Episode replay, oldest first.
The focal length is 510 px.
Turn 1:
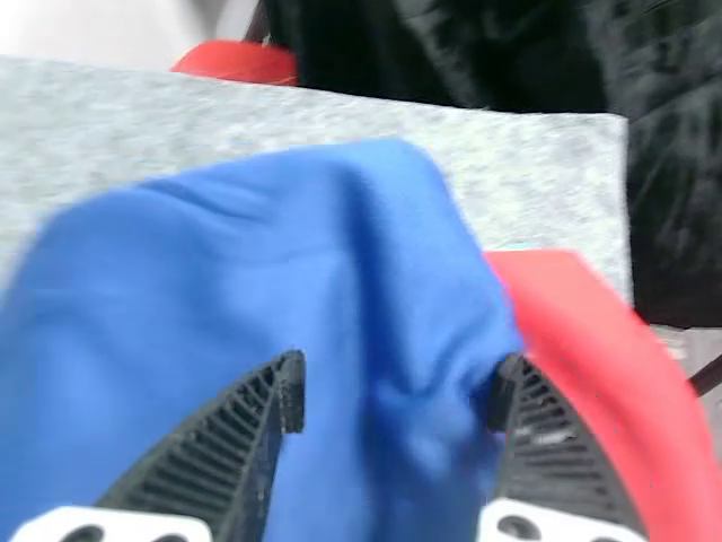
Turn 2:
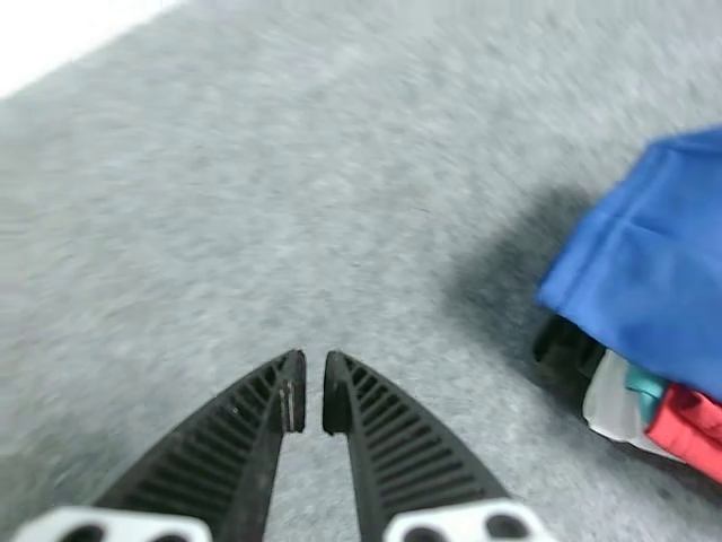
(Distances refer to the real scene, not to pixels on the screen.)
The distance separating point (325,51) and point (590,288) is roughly 28.7 centimeters.
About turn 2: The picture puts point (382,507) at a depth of 8.2 centimeters.
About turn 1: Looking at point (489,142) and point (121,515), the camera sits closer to point (121,515).
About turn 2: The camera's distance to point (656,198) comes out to 23.5 centimeters.
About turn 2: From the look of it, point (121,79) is 42.8 centimeters from the camera.
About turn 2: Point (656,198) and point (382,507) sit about 21.5 centimeters from each other.
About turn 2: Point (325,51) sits 41.2 centimeters from the camera.
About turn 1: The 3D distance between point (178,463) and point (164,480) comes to 0.4 centimeters.
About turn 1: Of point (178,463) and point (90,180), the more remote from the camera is point (90,180).
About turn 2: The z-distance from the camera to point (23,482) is 31.4 centimeters.
